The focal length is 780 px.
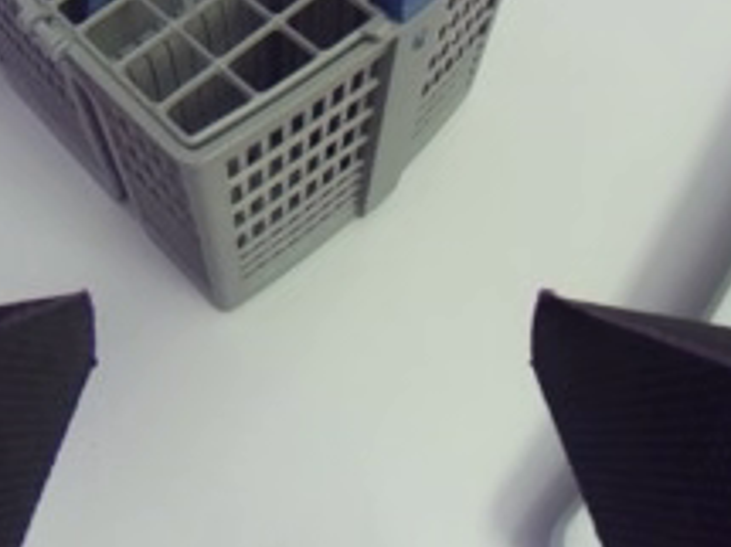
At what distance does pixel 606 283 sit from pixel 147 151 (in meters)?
0.19

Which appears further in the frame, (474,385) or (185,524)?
(474,385)

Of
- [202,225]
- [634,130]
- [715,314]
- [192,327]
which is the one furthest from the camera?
[634,130]

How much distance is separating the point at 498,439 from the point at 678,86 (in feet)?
0.62

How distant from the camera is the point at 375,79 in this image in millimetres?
203

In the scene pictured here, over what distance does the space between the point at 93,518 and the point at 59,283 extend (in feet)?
0.29

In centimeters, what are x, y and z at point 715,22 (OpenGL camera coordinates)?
(18.3, 12.2, -35.5)

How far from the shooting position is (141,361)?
0.886 feet

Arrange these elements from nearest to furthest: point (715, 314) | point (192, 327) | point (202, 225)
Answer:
point (202, 225) < point (715, 314) < point (192, 327)

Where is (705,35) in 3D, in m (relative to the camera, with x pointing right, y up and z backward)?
(0.174, 0.113, -0.351)

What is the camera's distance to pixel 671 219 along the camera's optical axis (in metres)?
0.31

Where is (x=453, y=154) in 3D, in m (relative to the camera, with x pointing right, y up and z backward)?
(0.036, 0.048, -0.313)

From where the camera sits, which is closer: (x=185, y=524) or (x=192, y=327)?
(x=185, y=524)

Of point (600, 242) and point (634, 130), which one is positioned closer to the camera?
point (600, 242)

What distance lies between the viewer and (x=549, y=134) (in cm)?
32.0

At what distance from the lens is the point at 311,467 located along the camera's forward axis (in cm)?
26.2

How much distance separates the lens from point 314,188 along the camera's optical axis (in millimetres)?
235

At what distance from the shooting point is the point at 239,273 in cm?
25.0

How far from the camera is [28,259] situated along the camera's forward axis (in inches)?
11.00

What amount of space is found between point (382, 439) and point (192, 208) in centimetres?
11.3

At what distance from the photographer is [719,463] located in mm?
72

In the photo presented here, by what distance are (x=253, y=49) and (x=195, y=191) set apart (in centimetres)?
3.8

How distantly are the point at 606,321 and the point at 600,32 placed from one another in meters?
0.29
